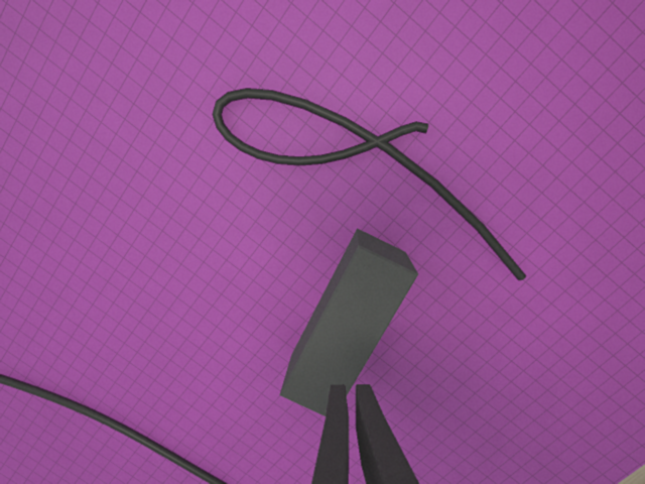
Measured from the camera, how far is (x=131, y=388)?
281 mm

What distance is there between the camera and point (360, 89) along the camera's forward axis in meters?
0.214

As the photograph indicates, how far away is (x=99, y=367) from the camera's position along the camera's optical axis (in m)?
0.278

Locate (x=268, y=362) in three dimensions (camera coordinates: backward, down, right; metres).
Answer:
(-0.265, 0.092, -0.041)

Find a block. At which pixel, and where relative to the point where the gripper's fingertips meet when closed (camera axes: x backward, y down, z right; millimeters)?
[348, 320], offset (-67, -18, 4)

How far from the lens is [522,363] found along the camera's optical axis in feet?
0.817

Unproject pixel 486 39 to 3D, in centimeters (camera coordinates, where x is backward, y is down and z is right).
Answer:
(-20.2, -11.8, 9.6)

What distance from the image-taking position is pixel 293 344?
10.22 inches

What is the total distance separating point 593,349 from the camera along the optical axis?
24.2cm

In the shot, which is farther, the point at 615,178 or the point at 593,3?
the point at 615,178

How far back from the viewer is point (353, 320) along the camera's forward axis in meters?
0.199

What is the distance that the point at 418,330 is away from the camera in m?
0.249

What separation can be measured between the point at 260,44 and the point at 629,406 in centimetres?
35.6

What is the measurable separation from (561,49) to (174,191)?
0.837 ft

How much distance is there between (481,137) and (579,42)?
72mm

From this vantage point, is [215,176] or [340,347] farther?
[215,176]

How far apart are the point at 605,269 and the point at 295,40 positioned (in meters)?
0.248
